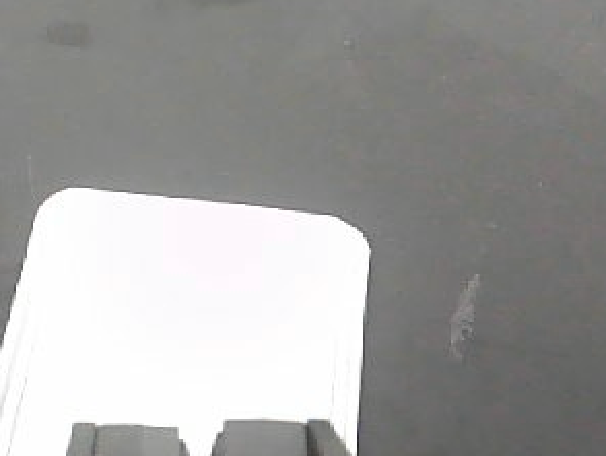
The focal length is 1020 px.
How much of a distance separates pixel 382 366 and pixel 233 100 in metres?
0.151

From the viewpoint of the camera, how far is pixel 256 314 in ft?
1.421

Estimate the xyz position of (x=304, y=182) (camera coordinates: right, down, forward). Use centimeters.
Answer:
(0.0, -2.1, 47.2)

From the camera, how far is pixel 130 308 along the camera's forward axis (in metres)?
0.430

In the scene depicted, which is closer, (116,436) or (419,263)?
(116,436)

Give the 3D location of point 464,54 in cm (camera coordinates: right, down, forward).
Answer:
(7.9, -8.5, 51.6)

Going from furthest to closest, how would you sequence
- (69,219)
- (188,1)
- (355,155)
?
(188,1)
(355,155)
(69,219)

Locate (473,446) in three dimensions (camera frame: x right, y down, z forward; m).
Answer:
(0.066, 0.087, 0.415)

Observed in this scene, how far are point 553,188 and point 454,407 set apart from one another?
11.9 centimetres

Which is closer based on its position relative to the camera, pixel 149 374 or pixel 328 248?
pixel 149 374

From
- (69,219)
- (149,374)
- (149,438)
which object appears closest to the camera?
(149,438)

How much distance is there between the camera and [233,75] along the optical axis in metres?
0.501

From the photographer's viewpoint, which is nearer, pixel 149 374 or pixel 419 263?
pixel 149 374

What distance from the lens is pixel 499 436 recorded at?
418 millimetres

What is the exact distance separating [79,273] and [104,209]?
33 mm

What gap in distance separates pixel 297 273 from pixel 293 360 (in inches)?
1.60

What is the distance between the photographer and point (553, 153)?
48.9cm

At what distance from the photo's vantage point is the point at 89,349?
16.46 inches

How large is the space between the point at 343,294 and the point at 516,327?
73mm

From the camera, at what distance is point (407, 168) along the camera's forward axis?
0.480 m

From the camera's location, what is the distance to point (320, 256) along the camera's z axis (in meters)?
0.448

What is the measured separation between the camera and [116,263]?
44.0cm

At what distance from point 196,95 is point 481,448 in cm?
20.9
